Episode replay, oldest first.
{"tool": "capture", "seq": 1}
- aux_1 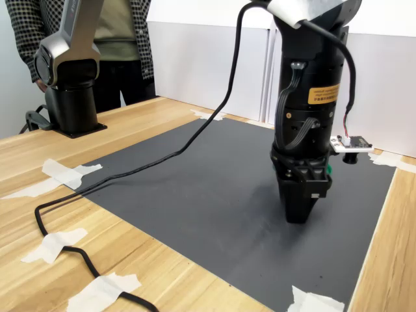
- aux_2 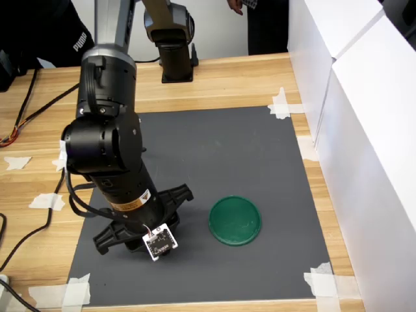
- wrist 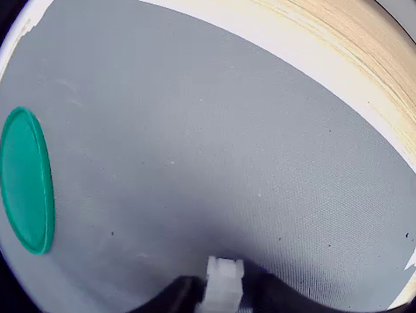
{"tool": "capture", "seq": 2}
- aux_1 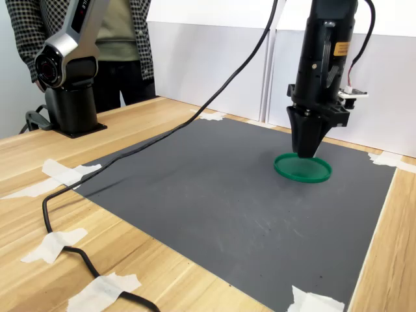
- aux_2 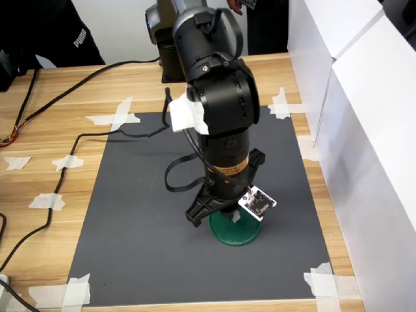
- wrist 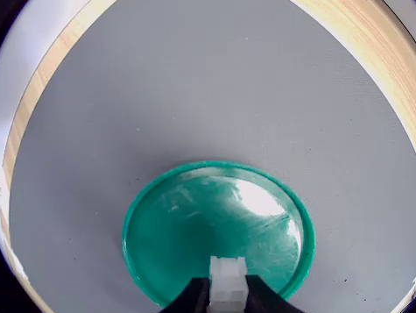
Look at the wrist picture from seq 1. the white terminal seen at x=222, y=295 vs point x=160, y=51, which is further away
point x=160, y=51
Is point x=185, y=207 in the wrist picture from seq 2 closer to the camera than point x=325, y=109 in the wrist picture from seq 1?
no
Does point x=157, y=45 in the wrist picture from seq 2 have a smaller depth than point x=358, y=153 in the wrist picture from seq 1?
no
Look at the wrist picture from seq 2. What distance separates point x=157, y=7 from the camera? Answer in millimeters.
102 millimetres
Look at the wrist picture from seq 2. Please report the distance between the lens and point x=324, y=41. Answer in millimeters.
96 millimetres
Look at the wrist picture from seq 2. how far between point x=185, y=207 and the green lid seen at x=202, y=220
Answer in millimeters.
9 millimetres
